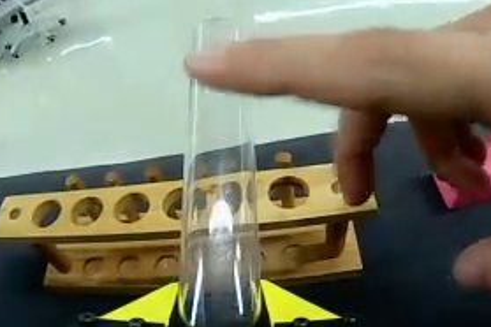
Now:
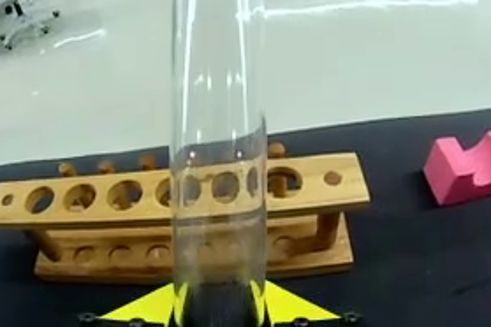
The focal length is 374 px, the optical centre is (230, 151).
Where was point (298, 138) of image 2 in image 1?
[305, 145]
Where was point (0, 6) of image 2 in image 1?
[6, 15]
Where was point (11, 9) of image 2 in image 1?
[17, 18]
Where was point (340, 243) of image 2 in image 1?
[349, 250]
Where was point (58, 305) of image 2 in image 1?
[69, 316]
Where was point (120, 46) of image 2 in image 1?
[127, 52]
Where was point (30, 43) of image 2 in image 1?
[37, 51]
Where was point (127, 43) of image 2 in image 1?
[134, 49]
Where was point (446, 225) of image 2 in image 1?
[456, 229]
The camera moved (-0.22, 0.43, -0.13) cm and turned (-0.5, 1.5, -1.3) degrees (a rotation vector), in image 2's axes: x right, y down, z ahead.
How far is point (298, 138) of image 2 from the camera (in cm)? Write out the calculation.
In image 1: (305, 145)
Lens distortion: small
Without the rotation = (305, 145) rotated by (0.5, -1.5, 1.3) degrees = (295, 143)
Disparity in y = 143 - 138 = 5 px, too small to triangulate
Estimated depth ≈ 34.0 cm
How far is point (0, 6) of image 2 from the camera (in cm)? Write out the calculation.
In image 1: (6, 15)
Lens distortion: too large to triangulate
Estimated depth ≈ 233.9 cm
